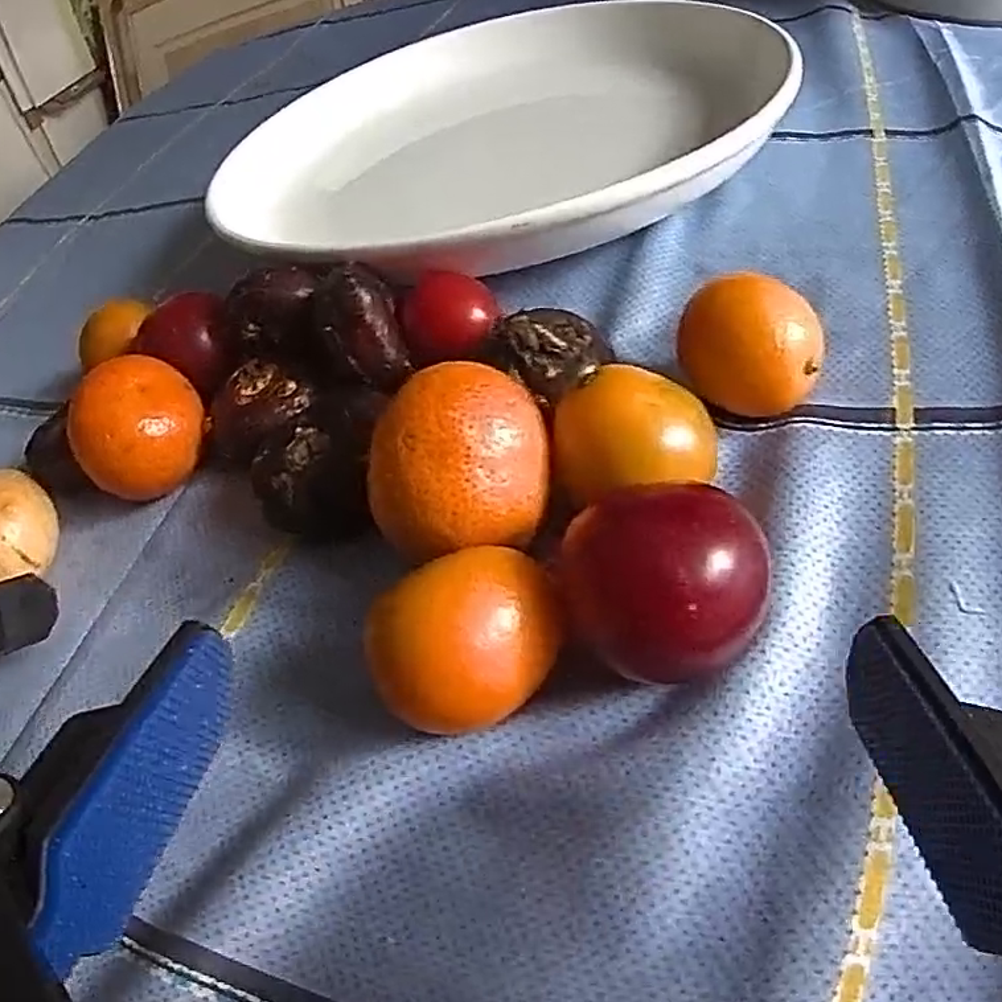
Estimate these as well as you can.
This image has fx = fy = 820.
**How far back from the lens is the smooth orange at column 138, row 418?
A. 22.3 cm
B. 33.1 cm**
A. 22.3 cm

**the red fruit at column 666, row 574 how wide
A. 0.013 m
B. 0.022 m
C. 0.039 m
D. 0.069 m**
C. 0.039 m

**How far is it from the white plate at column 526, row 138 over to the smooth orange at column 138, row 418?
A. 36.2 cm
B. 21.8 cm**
B. 21.8 cm

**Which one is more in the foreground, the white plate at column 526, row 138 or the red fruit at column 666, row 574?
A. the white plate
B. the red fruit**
B. the red fruit

